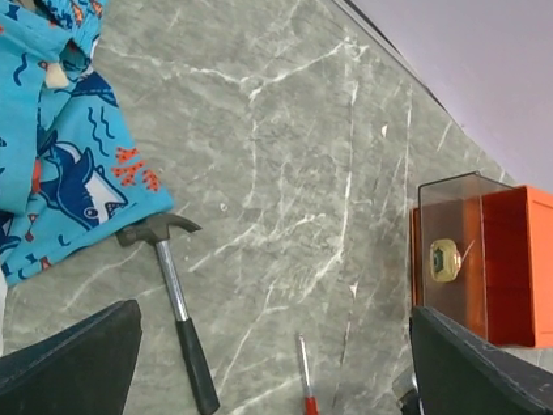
[request] Forward distance along the gripper's pointing direction, fingertips to the blue cloth @ 68,178, in cm?
[reply] 19cm
[request] Distance of the small hammer from the lens, in cm?
[reply] 39cm
[request] Looking at the image, how far left or right of the fingertips is the small hammer, in cm?
[reply] left: 10cm
[request] The blue cloth @ 68,178, relative to the gripper: left side or right side?
[reply] left
